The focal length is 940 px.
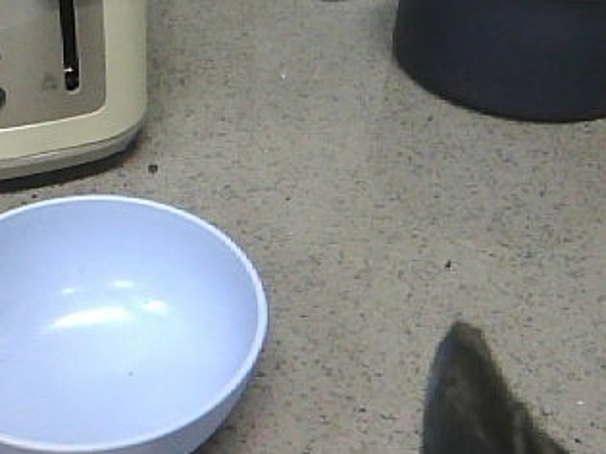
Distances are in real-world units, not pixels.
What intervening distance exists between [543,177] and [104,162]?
0.240 m

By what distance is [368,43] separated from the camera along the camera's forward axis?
0.640m

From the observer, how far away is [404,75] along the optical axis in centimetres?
60.9

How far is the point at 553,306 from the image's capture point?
454 millimetres

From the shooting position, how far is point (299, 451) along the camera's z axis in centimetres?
37.4

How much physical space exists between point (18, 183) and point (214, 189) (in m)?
0.104

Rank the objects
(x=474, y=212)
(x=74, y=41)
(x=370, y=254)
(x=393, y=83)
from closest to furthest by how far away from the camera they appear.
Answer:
(x=74, y=41), (x=370, y=254), (x=474, y=212), (x=393, y=83)

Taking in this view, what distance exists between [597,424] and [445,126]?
22.1cm

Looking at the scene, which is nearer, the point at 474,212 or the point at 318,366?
the point at 318,366

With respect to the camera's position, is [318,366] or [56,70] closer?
[318,366]

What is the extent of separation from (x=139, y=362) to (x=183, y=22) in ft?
1.052

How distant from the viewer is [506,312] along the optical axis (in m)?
0.447

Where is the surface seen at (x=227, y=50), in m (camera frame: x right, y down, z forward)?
(-0.049, -0.116, 0.618)

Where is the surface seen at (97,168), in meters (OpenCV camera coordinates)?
(-0.112, -0.032, 0.506)

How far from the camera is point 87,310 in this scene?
402 millimetres

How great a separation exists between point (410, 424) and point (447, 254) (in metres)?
0.111

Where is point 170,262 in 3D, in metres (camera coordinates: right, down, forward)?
(-0.057, 0.015, 0.399)

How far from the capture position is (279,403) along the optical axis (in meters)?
0.393

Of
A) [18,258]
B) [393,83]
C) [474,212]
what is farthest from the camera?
[393,83]

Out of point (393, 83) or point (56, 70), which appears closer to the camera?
point (56, 70)

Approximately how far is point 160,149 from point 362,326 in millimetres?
167

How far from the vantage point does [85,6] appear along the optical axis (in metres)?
0.428

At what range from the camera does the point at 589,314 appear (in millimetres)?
451
